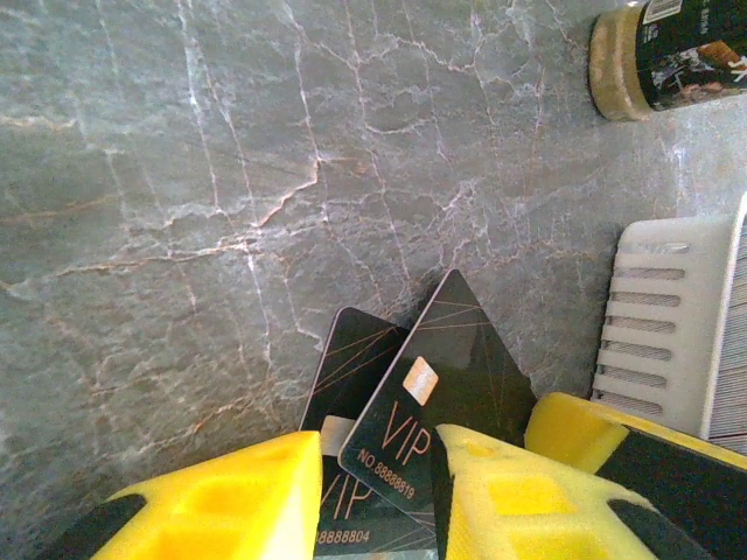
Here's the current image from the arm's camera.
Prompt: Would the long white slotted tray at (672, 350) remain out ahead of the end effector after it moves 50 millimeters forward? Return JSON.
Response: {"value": true}

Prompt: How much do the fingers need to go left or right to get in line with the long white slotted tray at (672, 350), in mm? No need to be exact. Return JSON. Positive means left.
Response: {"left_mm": -102}

